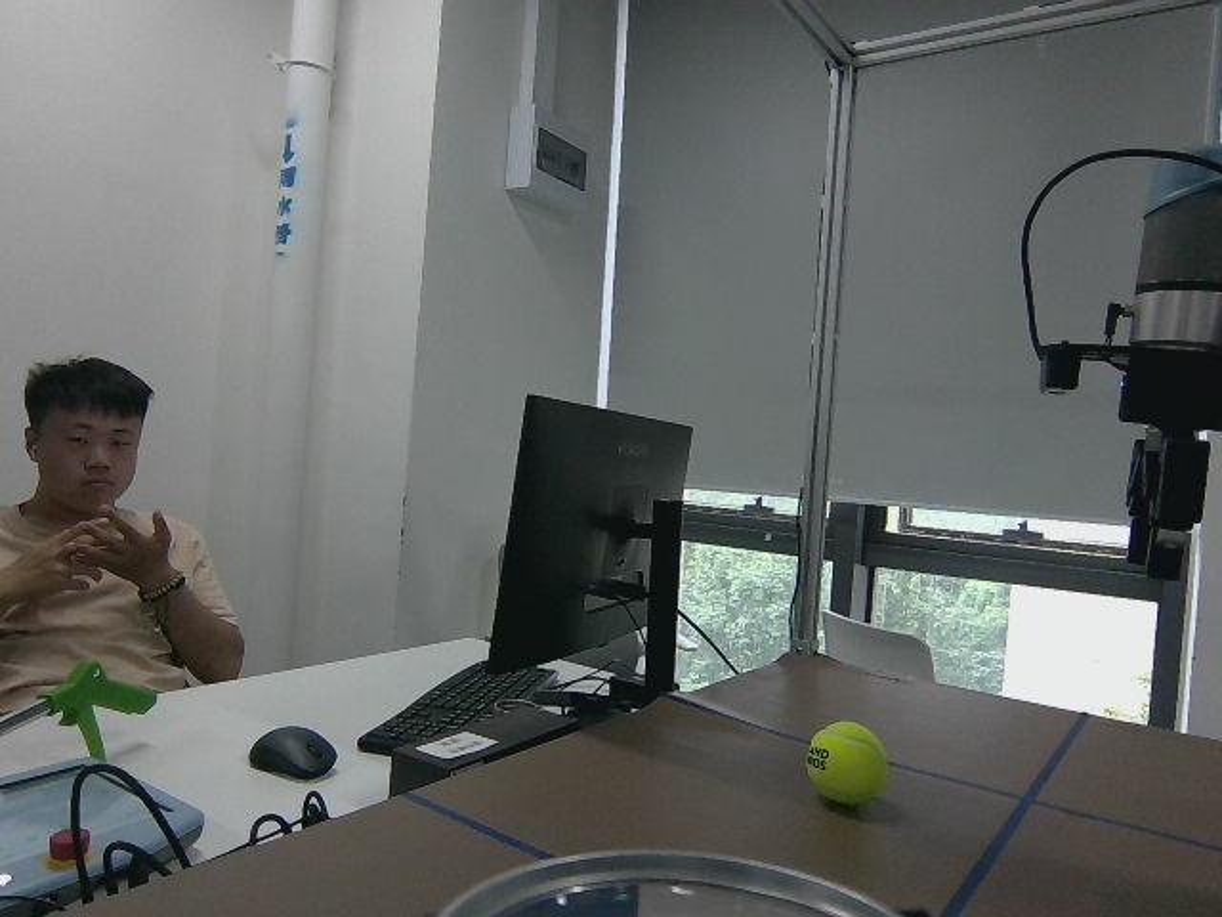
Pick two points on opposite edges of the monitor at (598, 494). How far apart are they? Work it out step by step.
Actual size ≈ 31.4 cm
Endpoints: (582, 650), (608, 408)
Size in pixels = sqrt((608 - 582)^2 + (650 - 408)^2) = 243 px
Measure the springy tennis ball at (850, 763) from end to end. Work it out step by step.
Actual size ≈ 6.7 cm
Endpoints: (807, 753), (887, 773)
Size in pixels = sqrt((887 - 807)^2 + (773 - 753)^2) = 82 px
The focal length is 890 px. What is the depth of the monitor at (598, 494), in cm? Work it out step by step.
Depth = focal length * actual size / size in pixels = 890 * 31.4 / 243 = 115.0 cm
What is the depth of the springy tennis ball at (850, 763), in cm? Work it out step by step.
Depth = focal length * actual size / size in pixels = 890 * 6.7 / 82 = 72.7 cm
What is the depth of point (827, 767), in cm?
75.8
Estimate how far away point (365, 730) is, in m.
1.160
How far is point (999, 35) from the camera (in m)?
1.244
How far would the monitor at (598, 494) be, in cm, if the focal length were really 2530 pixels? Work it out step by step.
Depth = focal length * actual size / size in pixels = 2530 * 31.4 / 243 = 326.9 cm
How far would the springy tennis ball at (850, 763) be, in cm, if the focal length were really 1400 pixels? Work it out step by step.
Depth = focal length * actual size / size in pixels = 1400 * 6.7 / 82 = 114.4 cm
